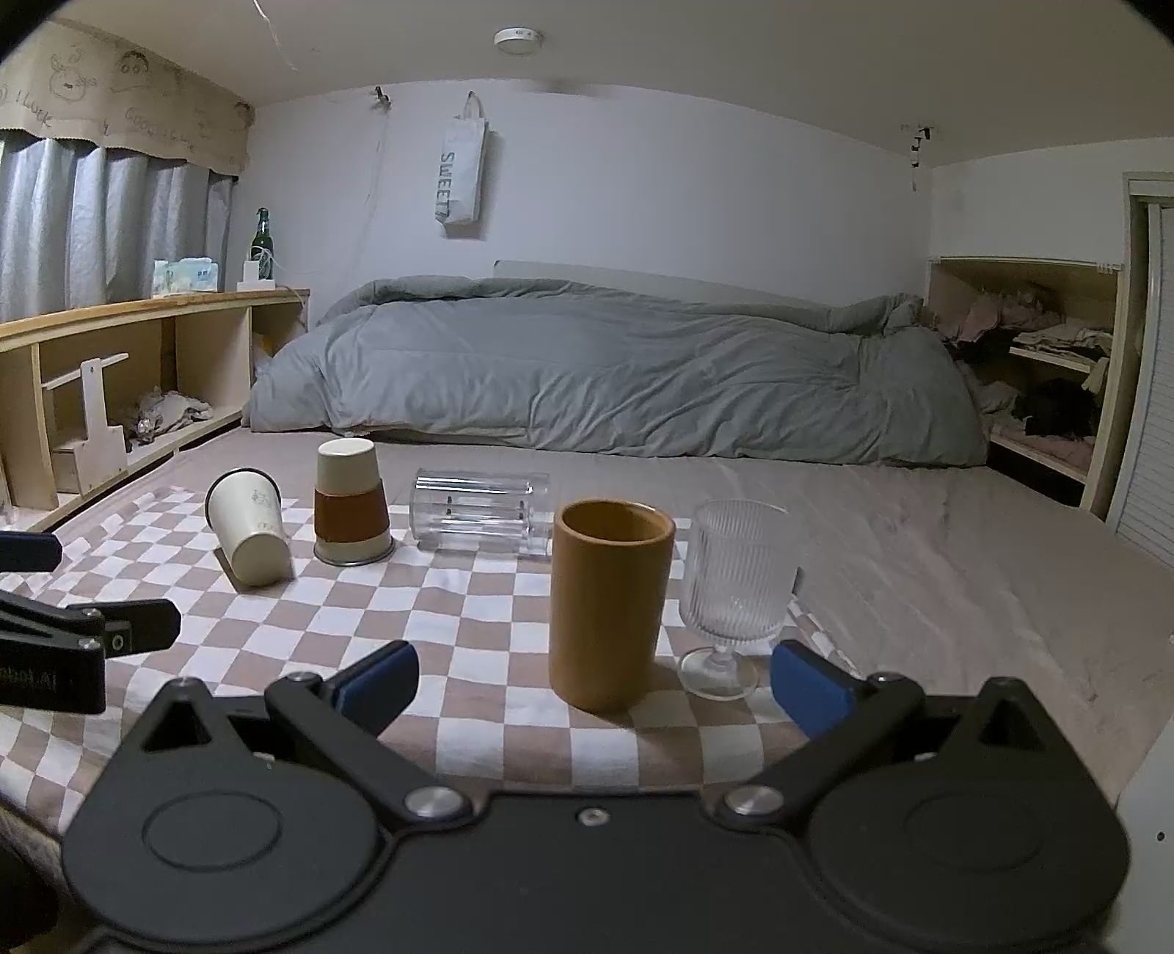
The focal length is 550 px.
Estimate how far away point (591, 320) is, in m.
1.268
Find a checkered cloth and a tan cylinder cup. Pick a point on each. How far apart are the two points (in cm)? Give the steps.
Checkered cloth: pixel (486, 713), depth ≈ 31.7 cm
Tan cylinder cup: pixel (613, 548), depth ≈ 29.0 cm
Difference across the image ≈ 13.1 cm
Depth difference = 31.7 - 29.0 = 2.7 cm
Distance = sqrt(difference across the image^2 + depth difference^2) = sqrt(13.1^2 + 2.7^2) = 13.4 cm
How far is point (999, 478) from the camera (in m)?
1.176
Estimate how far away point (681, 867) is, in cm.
4.6
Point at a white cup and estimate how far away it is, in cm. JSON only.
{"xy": [242, 505], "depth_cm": 41.9}
